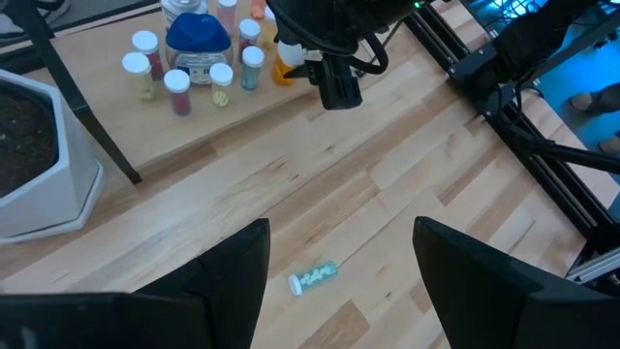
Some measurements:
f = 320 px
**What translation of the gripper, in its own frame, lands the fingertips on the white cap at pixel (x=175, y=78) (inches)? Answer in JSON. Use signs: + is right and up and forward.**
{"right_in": -6.4, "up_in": 1.6, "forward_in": 10.5}

